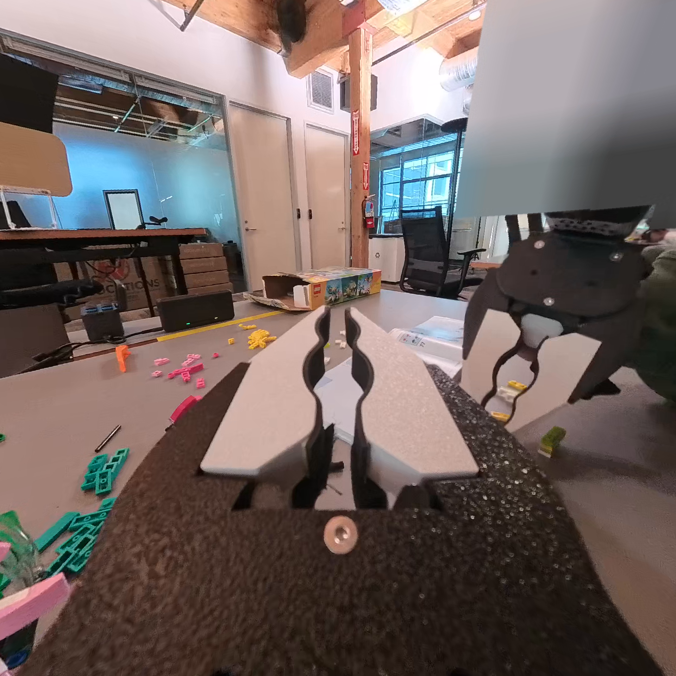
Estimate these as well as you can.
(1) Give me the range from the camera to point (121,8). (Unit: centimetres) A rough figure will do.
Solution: ~269 cm
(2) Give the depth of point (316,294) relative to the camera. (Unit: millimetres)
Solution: ~625 mm
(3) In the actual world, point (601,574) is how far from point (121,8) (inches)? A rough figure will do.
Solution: ~183 in
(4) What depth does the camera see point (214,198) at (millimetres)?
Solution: ~3744 mm
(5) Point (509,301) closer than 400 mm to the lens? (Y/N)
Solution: Y
